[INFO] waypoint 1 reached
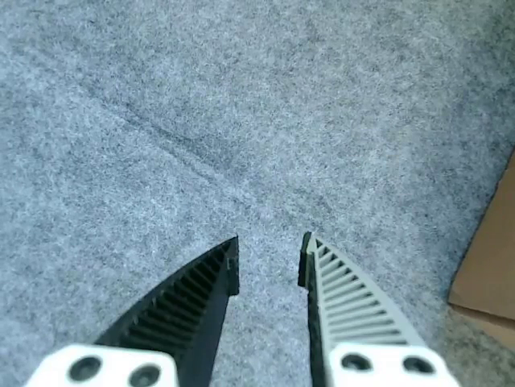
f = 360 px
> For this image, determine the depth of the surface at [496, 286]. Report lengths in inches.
It's 5.6 inches away.
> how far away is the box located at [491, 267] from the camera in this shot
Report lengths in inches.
Roughly 5.9 inches.
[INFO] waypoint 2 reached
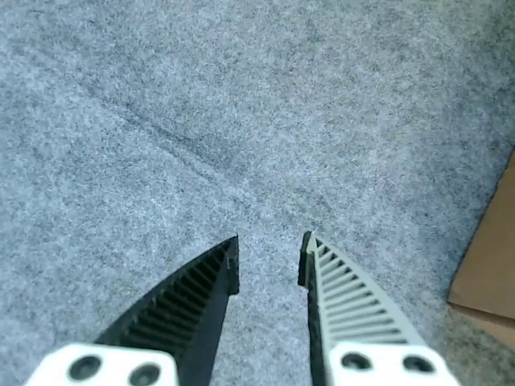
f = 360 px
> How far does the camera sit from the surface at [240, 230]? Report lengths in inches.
I'd say 6.2 inches.
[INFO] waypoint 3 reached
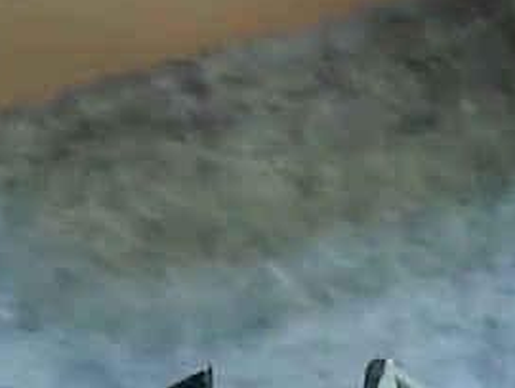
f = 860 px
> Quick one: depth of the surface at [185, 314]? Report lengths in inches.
Close to 5.5 inches.
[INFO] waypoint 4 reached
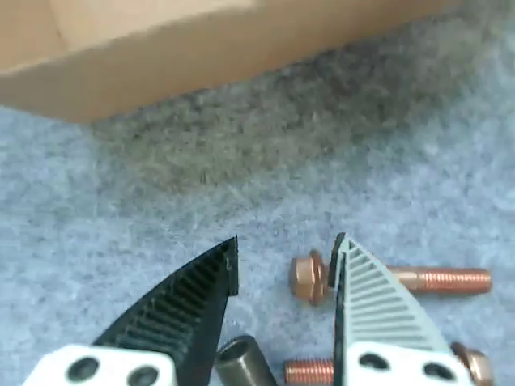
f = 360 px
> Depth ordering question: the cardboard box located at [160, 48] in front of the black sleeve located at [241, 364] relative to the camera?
Yes
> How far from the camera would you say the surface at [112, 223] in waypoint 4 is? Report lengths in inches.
Looks like 5.4 inches.
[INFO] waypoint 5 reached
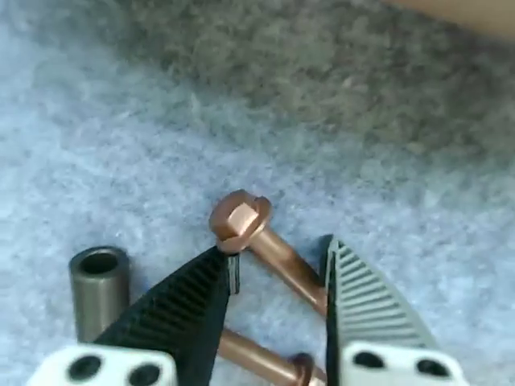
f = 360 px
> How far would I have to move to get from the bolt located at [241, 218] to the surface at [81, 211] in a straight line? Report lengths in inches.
Just about 2.1 inches.
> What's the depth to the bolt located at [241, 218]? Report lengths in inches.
4.0 inches.
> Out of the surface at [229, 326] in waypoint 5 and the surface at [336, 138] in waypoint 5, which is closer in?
Looks like the surface at [336, 138] in waypoint 5.
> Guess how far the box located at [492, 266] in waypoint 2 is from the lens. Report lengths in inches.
5.9 inches from the camera.
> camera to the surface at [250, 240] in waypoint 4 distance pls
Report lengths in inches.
About 5.4 inches from the camera.
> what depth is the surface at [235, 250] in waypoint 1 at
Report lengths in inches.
4.8 inches, roughly.
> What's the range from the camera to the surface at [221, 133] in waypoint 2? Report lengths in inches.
6.4 inches.
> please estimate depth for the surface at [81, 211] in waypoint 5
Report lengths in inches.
It's about 4.5 inches away.
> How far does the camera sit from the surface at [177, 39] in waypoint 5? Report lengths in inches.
Maybe 3.6 inches.
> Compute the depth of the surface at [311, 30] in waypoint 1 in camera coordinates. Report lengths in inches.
Estimated at 6.9 inches.
